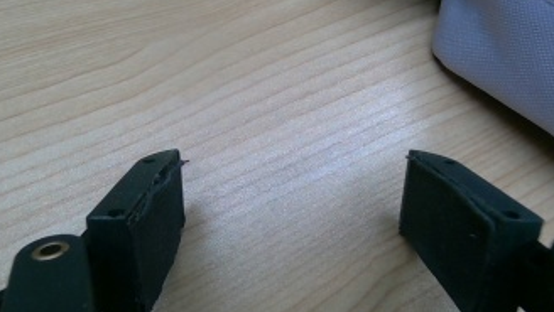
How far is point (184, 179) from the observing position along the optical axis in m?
0.113

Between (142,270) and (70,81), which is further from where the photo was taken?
(70,81)

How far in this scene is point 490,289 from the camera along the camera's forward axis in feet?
0.212

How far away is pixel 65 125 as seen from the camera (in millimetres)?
120

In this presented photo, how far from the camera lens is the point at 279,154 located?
11.8 centimetres

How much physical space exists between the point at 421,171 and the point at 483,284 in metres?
0.026

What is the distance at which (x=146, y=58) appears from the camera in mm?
137

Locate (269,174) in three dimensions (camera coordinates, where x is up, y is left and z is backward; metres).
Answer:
(-0.006, 0.003, -0.115)

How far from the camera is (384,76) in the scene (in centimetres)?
13.7

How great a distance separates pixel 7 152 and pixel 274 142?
87mm

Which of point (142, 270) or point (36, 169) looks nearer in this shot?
point (142, 270)

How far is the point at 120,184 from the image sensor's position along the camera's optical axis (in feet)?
0.242

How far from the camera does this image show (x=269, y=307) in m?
0.095

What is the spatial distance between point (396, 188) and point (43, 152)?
113 mm

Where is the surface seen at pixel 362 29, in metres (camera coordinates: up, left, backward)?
(0.051, -0.034, -0.149)

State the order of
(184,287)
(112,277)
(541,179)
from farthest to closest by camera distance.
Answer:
(541,179), (184,287), (112,277)

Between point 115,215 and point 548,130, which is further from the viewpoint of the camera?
point 548,130

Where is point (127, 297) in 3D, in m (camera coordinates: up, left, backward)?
(-0.026, 0.027, -0.065)

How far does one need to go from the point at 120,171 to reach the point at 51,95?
0.143ft

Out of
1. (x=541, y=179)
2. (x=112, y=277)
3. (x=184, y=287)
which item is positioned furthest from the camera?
(x=541, y=179)

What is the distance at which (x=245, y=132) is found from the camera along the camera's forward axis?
122mm

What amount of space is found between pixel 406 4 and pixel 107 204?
0.146 metres
